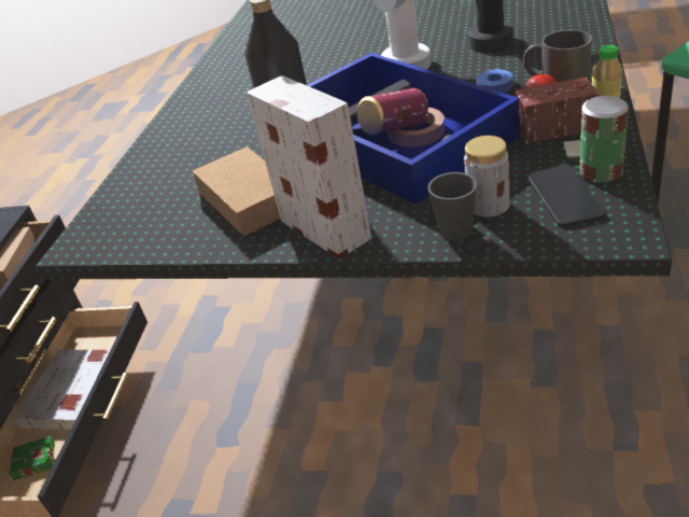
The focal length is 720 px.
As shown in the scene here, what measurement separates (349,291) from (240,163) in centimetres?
85.1

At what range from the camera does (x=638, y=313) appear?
179.9 centimetres

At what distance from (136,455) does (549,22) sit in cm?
139.0

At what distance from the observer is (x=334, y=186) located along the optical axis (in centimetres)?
101.8

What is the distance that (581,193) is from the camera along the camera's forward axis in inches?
43.32

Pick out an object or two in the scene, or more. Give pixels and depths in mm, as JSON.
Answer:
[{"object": "jar", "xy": [489, 175], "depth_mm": 1050}, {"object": "box", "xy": [239, 190], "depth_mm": 1197}, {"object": "can", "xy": [603, 139], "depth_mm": 1072}]

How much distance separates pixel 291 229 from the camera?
3.825ft

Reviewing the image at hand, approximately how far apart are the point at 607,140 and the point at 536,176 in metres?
0.127

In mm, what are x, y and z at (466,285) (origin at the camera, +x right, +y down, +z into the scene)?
(337, 76, 1989)

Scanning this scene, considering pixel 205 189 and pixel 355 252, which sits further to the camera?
pixel 205 189

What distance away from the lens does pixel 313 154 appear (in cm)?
98.0

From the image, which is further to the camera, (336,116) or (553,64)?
(553,64)

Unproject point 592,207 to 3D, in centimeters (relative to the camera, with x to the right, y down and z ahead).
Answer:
(37.0, -7.6, 106.9)

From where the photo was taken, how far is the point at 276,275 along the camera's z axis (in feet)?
3.662

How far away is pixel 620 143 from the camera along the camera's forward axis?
1081 mm

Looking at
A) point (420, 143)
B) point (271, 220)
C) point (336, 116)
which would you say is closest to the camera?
point (336, 116)

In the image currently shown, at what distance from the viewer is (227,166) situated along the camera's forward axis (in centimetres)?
126.5

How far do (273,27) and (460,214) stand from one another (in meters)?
0.412
